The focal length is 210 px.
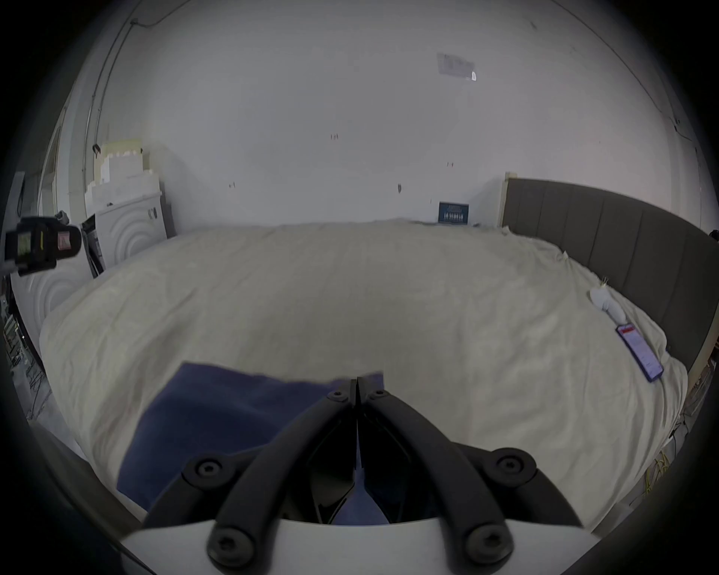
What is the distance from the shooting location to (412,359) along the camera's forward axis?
24.5 centimetres

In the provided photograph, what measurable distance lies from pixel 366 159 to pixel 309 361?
1049 mm

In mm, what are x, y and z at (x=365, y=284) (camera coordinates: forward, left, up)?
(408, -11, 7)

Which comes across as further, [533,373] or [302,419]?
[533,373]

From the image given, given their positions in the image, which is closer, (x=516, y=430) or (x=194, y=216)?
(x=516, y=430)

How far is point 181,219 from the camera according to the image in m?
1.147

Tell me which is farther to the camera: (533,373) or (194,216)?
(194,216)

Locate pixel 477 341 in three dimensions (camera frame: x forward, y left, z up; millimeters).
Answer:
(262, -163, -75)

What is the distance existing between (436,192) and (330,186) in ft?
1.854

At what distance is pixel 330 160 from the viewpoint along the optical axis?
978 mm

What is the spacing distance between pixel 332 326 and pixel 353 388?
20.8 centimetres

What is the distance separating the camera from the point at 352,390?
9.3cm

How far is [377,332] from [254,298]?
0.235 meters

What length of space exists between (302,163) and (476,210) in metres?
0.992

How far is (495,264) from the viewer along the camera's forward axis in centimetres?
48.5

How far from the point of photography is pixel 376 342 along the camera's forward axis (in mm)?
273

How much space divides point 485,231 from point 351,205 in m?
0.683

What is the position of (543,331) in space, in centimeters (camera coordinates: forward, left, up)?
(26.2, -30.4, -7.2)

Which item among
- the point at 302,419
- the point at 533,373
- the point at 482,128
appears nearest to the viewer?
the point at 302,419

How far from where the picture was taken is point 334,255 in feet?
1.774

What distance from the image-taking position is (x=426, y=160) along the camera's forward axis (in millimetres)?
950

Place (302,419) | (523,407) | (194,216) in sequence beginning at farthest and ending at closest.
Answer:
(194,216) → (523,407) → (302,419)

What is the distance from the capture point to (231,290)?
1.265 feet
